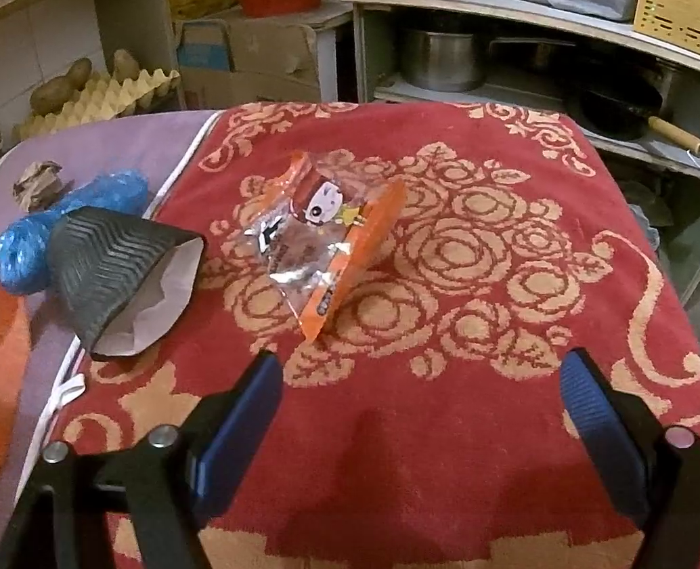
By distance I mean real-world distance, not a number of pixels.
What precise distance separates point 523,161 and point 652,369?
188mm

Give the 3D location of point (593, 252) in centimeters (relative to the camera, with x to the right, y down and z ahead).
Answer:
(14.0, -1.6, 21.3)

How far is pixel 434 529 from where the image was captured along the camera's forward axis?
0.435 feet

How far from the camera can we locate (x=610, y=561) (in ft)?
0.355

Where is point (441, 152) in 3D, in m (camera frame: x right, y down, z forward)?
(0.068, -0.100, 0.301)

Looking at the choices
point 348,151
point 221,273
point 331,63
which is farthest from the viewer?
point 331,63

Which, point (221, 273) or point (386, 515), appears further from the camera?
point (221, 273)

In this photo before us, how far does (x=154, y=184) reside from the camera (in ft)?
0.997

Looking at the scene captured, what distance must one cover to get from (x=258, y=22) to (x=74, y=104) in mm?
413

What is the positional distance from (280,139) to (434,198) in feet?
0.477

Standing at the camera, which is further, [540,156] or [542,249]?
[540,156]

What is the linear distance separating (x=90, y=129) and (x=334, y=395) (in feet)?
1.379

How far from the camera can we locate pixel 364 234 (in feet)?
0.611

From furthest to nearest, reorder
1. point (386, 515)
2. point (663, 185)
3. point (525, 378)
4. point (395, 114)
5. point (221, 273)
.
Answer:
point (663, 185) → point (395, 114) → point (221, 273) → point (525, 378) → point (386, 515)

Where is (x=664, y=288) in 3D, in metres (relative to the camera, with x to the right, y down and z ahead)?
(0.176, 0.007, 0.188)

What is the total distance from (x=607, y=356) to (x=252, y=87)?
679mm

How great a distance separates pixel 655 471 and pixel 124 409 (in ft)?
0.674

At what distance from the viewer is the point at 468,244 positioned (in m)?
0.231

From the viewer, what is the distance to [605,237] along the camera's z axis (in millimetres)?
218

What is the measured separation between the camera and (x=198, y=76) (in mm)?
696

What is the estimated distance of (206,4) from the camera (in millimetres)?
720

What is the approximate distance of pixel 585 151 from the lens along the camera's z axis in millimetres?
294

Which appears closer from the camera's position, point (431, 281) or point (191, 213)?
point (431, 281)
